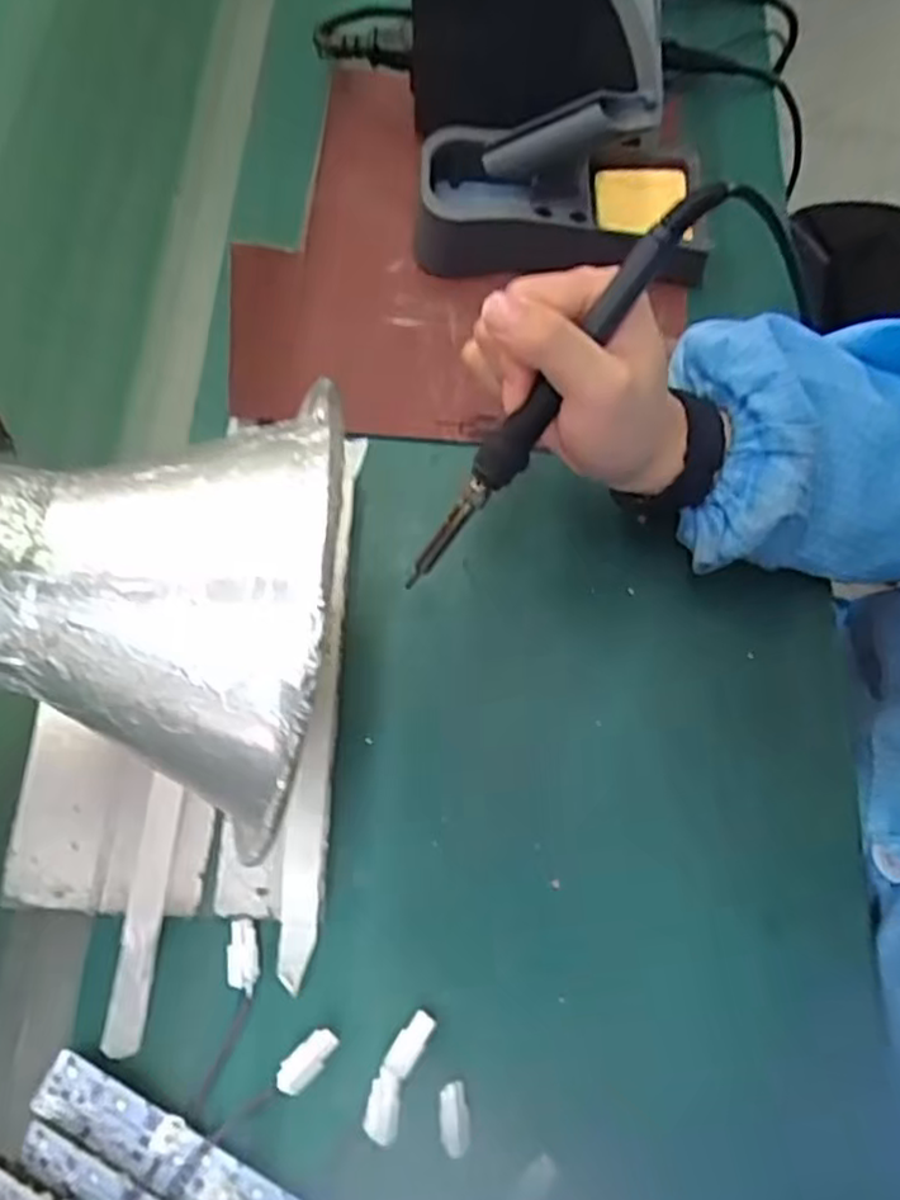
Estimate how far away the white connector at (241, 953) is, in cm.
35.3
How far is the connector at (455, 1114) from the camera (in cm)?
33.1
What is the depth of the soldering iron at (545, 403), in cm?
34.4
